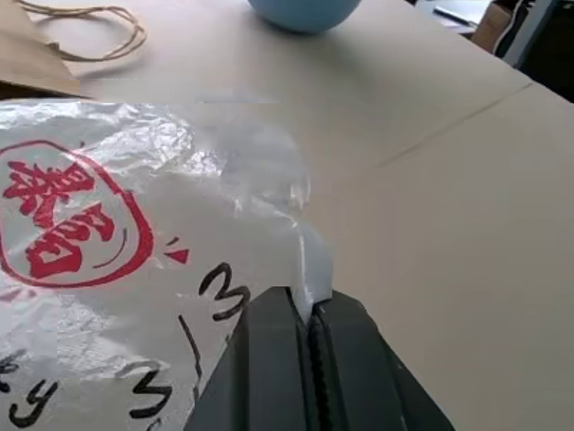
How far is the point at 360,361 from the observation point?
0.07 m

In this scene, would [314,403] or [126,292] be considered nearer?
[314,403]

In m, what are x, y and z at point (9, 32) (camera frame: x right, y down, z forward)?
(-0.177, -0.117, 0.356)

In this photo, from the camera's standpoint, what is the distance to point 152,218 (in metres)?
0.13

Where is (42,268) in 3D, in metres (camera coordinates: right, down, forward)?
(-0.057, 0.012, 0.126)

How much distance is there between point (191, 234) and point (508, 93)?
20.59 inches

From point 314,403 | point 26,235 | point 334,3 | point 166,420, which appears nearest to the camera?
point 314,403

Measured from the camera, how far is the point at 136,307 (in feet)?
0.38

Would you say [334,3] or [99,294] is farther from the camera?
[334,3]

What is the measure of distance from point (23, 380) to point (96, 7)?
0.40 metres

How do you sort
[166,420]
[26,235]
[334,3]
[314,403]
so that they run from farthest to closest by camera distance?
[334,3] > [26,235] > [166,420] > [314,403]

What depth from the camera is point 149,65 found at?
40.3 centimetres

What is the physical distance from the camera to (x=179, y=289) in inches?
4.62

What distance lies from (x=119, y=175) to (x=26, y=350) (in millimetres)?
55

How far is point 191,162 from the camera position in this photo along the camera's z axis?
149 mm

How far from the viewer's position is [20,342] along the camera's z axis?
110 mm

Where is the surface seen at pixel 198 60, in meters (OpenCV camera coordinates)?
(-0.066, -0.115, 0.427)

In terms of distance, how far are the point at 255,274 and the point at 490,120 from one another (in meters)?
0.45

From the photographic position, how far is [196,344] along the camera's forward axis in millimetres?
107

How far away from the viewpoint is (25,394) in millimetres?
101

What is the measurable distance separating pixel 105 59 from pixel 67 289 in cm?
30.7

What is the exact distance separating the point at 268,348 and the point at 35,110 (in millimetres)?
131

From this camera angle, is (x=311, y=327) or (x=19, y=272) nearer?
(x=311, y=327)
